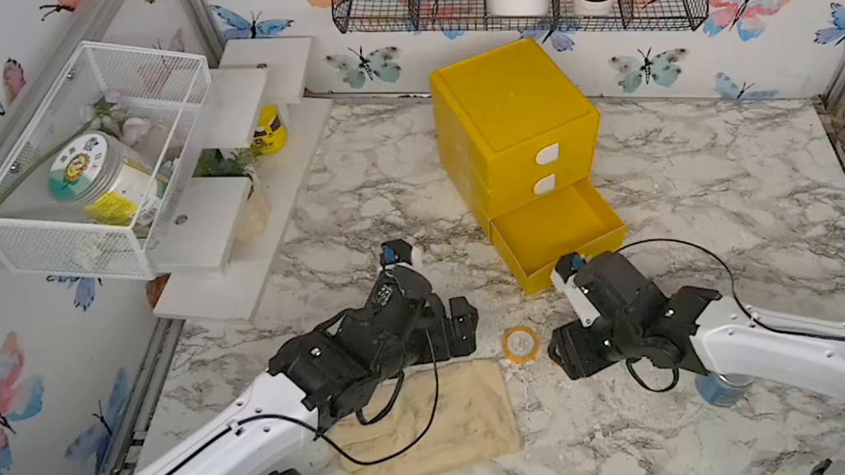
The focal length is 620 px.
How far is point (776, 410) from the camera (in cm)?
85.9
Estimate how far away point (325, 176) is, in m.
1.123
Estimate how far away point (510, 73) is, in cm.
96.9
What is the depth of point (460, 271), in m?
0.998
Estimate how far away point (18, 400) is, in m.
0.725
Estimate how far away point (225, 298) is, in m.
0.955
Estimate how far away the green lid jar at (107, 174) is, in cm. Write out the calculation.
Real span: about 6.6 cm
Edge pixels: (94, 204), (120, 143)
Span in the image = sqrt((120 - 94)^2 + (204 - 143)^2) = 66 px
Distance = focal length * real span / span in the image = 620 * 6.6 / 66 = 62.0 cm
